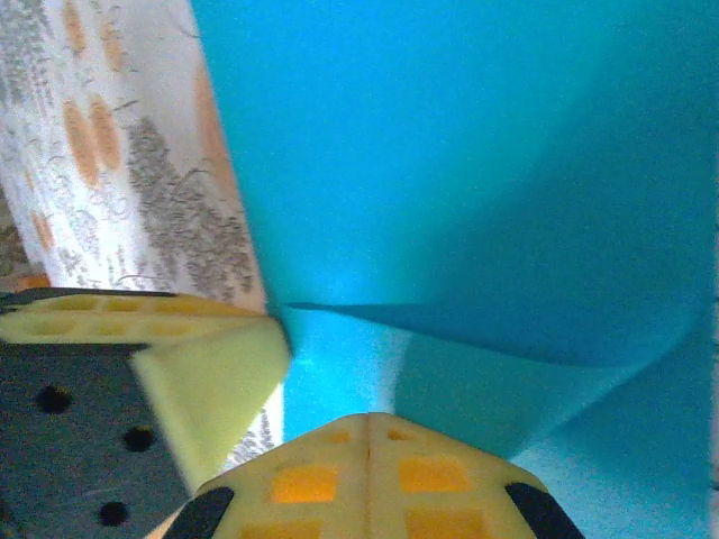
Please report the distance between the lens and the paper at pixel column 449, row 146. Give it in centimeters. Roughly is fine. 7
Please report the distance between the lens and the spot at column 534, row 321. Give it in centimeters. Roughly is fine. 7
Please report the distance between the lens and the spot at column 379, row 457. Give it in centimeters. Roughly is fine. 7
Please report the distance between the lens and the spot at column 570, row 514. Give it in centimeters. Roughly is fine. 7
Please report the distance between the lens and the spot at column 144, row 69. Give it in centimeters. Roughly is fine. 14
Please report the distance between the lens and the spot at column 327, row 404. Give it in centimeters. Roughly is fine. 12
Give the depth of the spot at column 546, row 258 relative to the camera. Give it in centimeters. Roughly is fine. 6
